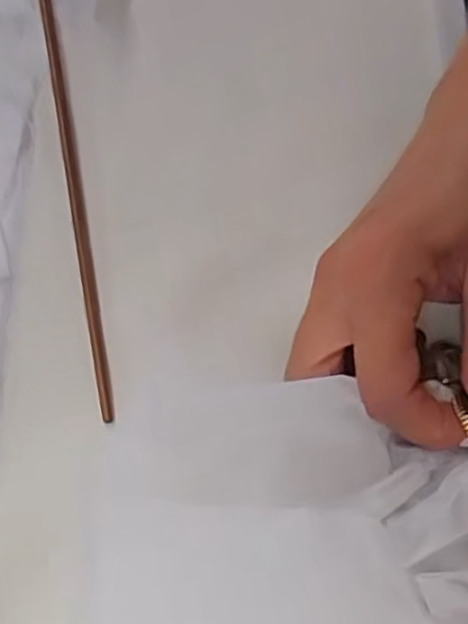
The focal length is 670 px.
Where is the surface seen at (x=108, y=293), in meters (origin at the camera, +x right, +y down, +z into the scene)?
(-0.058, -0.006, 0.302)

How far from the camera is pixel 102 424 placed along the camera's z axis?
0.283 metres

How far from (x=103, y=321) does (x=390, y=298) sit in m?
0.131

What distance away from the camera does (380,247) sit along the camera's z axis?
0.226 m

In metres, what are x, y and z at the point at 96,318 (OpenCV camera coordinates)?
(-0.063, 0.005, 0.298)

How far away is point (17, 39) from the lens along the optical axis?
0.367 meters

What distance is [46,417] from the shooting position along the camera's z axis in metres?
0.280

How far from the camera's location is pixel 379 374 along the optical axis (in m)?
0.226

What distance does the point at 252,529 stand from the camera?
0.715ft

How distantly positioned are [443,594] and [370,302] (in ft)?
0.310

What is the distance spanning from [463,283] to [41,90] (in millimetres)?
235

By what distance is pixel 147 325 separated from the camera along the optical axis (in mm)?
296

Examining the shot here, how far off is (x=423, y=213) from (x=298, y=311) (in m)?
0.082

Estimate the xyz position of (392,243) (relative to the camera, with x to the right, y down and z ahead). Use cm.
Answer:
(4.9, -1.9, 22.3)

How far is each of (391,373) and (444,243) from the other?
44mm

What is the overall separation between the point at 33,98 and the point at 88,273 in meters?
0.105

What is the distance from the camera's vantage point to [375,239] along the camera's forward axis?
229mm

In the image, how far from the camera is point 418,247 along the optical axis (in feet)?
0.737
